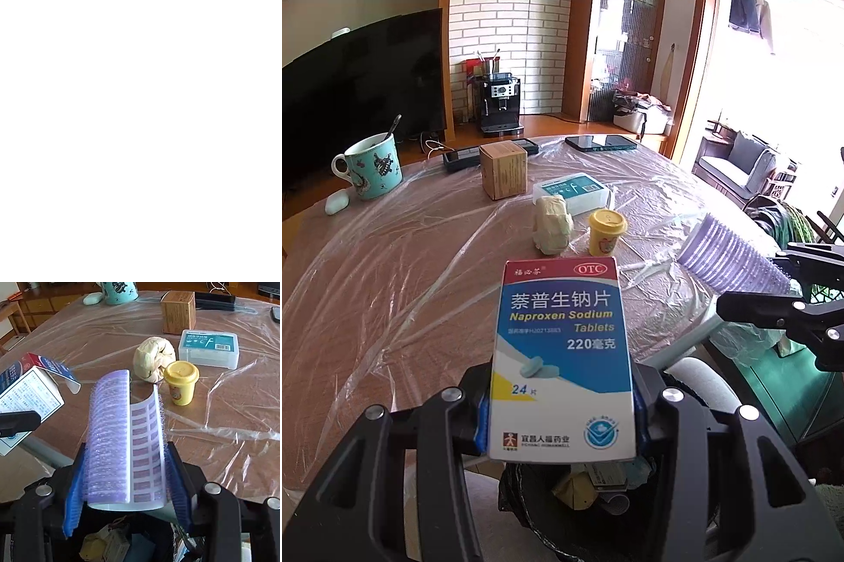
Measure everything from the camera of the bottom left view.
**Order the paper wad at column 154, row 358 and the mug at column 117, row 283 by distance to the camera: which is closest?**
paper wad

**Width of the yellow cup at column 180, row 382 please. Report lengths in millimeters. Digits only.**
32

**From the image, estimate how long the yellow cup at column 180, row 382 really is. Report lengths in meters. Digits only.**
0.046

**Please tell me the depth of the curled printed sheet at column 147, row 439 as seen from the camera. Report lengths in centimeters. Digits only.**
10.0

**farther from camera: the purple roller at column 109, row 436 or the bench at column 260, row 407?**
bench

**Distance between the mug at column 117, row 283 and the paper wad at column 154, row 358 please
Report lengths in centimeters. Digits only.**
29.4

